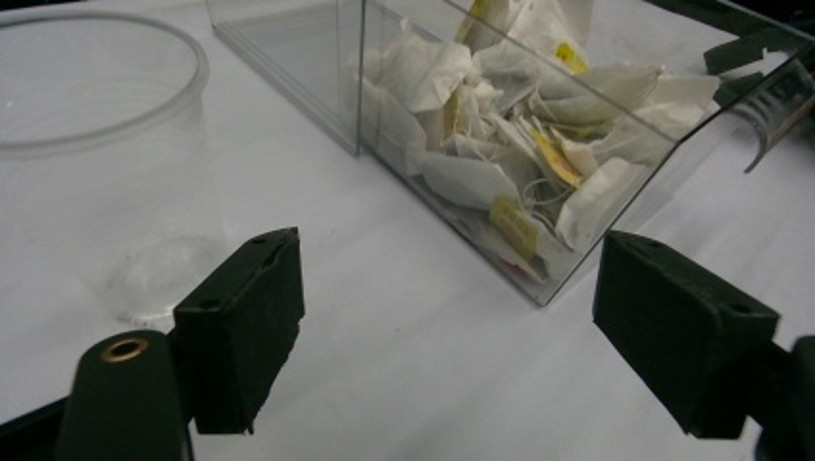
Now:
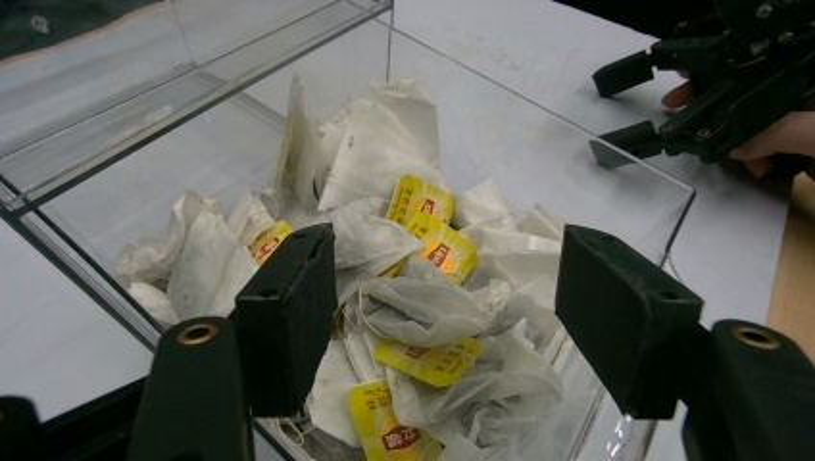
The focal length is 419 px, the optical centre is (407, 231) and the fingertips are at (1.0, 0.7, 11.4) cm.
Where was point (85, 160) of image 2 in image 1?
out of view
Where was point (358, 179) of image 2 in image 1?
[532, 33]
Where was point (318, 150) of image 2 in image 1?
[507, 7]
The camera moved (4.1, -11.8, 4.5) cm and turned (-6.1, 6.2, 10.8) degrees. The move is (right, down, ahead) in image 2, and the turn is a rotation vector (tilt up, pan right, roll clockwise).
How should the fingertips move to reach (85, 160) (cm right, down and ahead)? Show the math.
Match in image 1: out of view, so can't triangulate
Depth by eye ≈ 11.1 cm
Right of the camera = (x - centre x) × depth / focal length = (85 - 407) × 11.1 / 419 = -8.5 cm
Down from the camera = (y - centre y) × depth / focal length = (160 - 231) × 11.1 / 419 = -1.9 cm
Offset = (right, down, depth) - fingertips = (-8.5, -1.9, 11.1) - (1.0, 0.7, 11.4) = (-9.5, -2.6, -0.3) cm
Would the fingertips close on that exact spot? no
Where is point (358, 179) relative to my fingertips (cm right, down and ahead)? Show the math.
Match in image 1: (532, 33)
Lens distortion: small
Without the rotation = (532, 33) rotated by (6.1, -6.2, -10.8) degrees = (446, -36)
Parallax in y = -36 - 179 = -215 px
Pixels from centre = -36 - 231 = -267 px
Depth = (focal length × move down - pixels from centre × move ahead) / parallax = (419 × (-11.8) - (-267) × 4.5) / (-215) = (-4944.2 - (-1201.5)) / (-215) = -3742.7 / (-215) = 17.4 cm
Right of the camera = (x - centre x) × depth / focal length = (358 - 407) × 17.4 / 419 = -2.0 cm
Down from the camera = (y - centre y) × depth / focal length = (179 - 231) × 17.4 / 419 = -2.2 cm
Offset = (right, down, depth) - fingertips = (-2.0, -2.2, 17.4) - (1.0, 0.7, 11.4) = (-3.0, -2.9, 6.0) cm
Would the fingertips close on that exact spot? no
